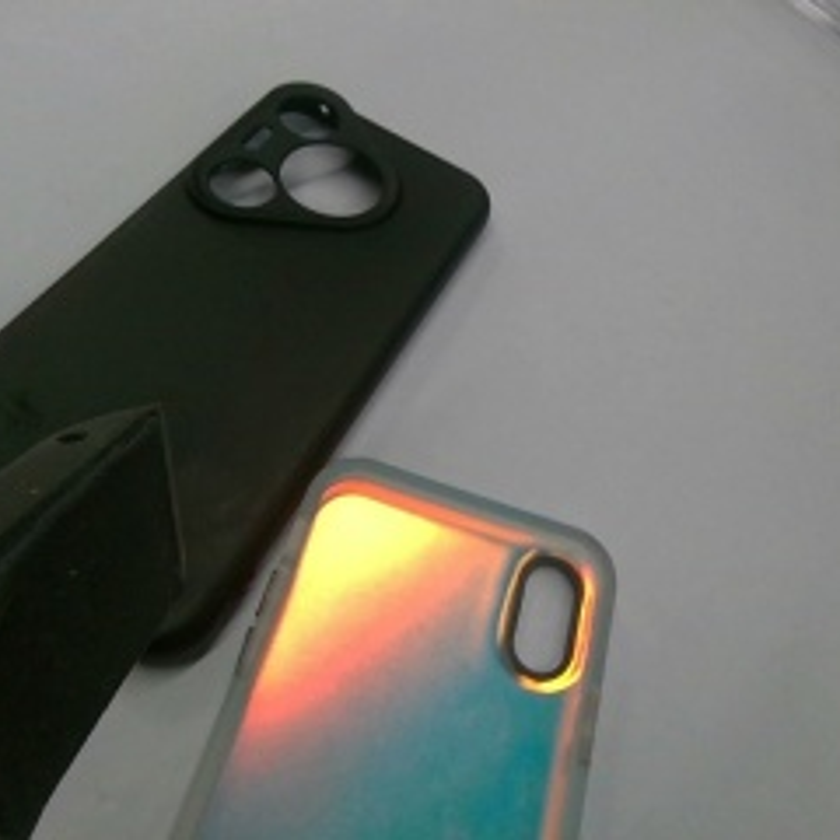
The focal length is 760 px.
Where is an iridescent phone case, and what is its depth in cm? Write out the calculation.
Location: (407, 698)
Edges: (246, 645), (599, 698)
Apparent size = sqrt((599 - 246)**2 + (698 - 645)**2) = 357 px
Physical size ~ 7.9 cm
Distance from the camera = focal length * physical size / apparent size = 760 * 7.9 / 357 = 16.8 cm
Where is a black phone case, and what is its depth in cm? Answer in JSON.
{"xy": [169, 344], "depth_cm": 17.8}
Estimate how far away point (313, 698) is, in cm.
15.7
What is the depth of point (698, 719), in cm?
17.7
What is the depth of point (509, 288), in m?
0.229
